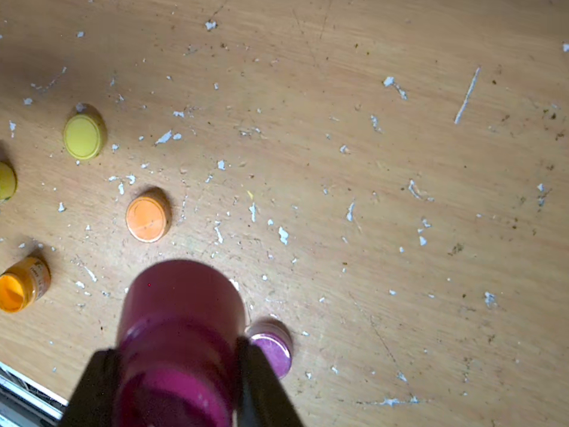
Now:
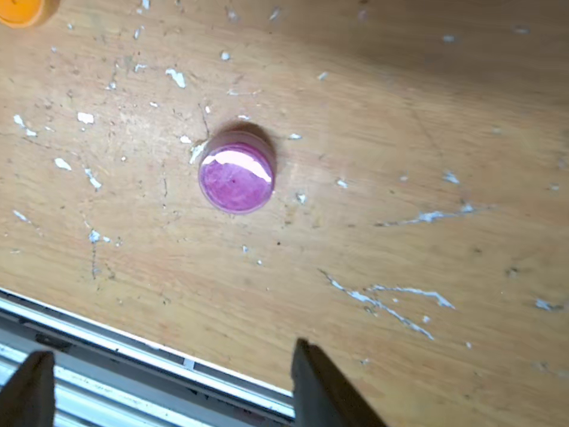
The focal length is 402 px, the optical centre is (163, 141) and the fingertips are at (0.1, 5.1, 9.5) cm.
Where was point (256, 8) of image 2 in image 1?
[285, 255]
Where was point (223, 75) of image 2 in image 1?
[262, 288]
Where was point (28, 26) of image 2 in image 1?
[150, 241]
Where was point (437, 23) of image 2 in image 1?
[385, 282]
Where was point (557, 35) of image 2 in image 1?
[450, 301]
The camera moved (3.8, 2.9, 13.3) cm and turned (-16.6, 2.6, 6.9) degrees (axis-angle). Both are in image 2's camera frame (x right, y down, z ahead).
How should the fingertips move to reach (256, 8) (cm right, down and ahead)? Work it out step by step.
Same point in image 1: (285, 255)
Lens distortion: small, but non-square pixels can throw off triangulation
Estimated depth ≈ 15.4 cm
Right of the camera ≈ 3.6 cm
Down from the camera ≈ -4.7 cm
From the fingertips = (right, down, depth) - fingertips = (3.6, -4.7, 15.4) - (0.1, 5.1, 9.5) = (3.5, -9.8, 5.9) cm
Would the fingertips close on that exact spot? no
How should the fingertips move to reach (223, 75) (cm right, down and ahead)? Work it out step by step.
Same point in image 1: (262, 288)
Lens distortion: small, but non-square pixels can throw off triangulation
Estimated depth ≈ 16.7 cm
Right of the camera ≈ 2.5 cm
Down from the camera ≈ -2.5 cm
From the fingertips = (right, down, depth) - fingertips = (2.5, -2.5, 16.7) - (0.1, 5.1, 9.5) = (2.4, -7.6, 7.2) cm
Would the fingertips close on that exact spot? no
